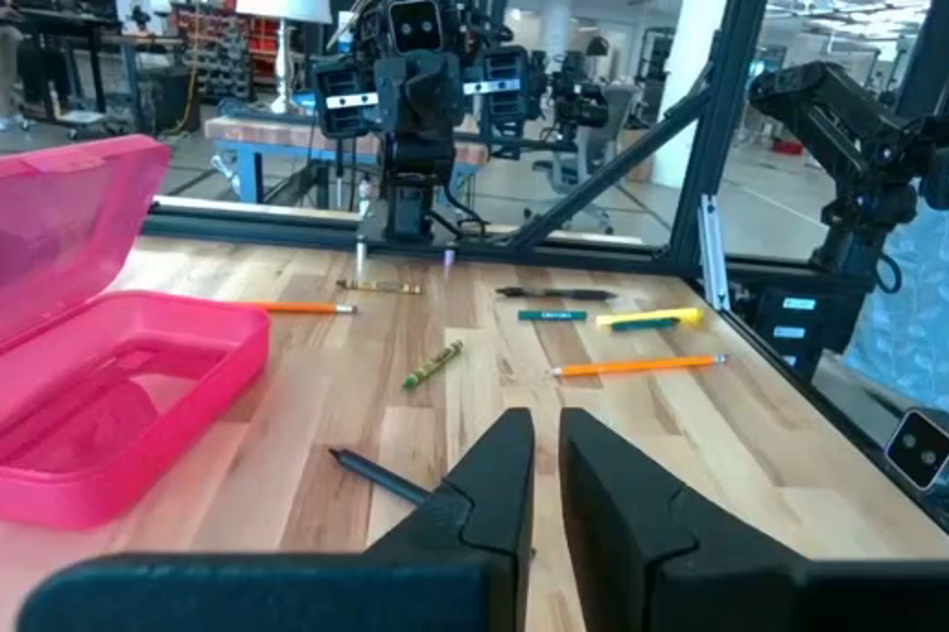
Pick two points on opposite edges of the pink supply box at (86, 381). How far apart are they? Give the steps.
Actual size ≈ 20.0 cm
Endpoints: (86, 144), (86, 526)
Apparent size = 526 - 144 = 382 px
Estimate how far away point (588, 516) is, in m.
0.09
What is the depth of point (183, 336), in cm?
46.4
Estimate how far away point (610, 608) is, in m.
0.08
